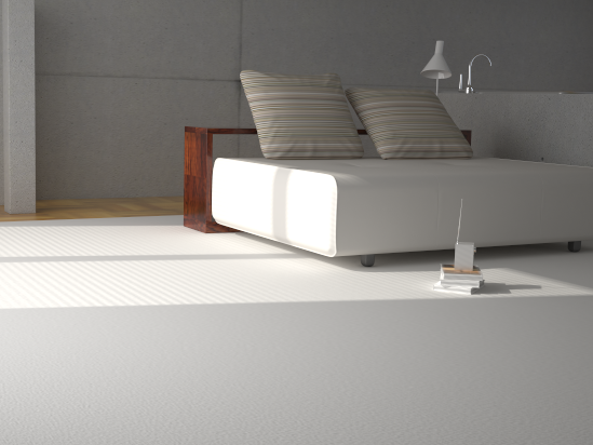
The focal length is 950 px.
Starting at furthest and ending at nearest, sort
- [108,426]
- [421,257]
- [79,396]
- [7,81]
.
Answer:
[7,81], [421,257], [79,396], [108,426]

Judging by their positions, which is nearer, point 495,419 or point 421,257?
point 495,419

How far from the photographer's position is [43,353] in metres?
3.37

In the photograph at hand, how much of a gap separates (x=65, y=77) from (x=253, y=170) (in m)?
3.10

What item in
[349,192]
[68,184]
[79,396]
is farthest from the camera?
[68,184]

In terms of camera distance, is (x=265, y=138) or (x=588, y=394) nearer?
(x=588, y=394)

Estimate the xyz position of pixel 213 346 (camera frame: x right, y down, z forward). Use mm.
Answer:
(-310, 459, 3541)

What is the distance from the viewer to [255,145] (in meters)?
9.27

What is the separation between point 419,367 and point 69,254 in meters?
2.79

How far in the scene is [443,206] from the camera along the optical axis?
5.43m

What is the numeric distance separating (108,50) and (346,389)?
238 inches

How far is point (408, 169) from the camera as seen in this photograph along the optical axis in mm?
5776

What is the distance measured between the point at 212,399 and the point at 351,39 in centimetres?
719

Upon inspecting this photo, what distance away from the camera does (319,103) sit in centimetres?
657

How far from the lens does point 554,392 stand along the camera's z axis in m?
3.10

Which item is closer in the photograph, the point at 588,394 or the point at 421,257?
the point at 588,394

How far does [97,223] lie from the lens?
271 inches

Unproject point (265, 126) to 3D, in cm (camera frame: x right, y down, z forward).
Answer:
(-21, -64, 637)

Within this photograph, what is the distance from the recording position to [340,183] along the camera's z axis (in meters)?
5.10

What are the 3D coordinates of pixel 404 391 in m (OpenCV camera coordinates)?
(0.34, 0.54, 3.06)

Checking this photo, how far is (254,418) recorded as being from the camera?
275cm

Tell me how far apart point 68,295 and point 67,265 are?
0.81 metres

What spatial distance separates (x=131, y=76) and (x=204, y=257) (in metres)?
3.55
